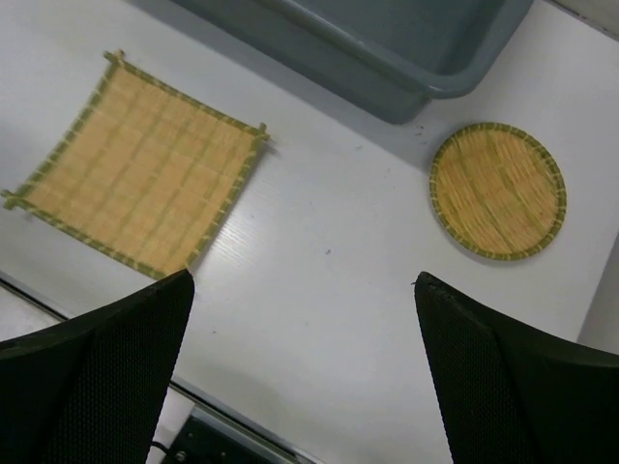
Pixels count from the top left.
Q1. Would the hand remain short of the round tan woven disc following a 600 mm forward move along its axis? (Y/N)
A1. N.

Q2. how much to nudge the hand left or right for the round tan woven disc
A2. Right by 233 mm.

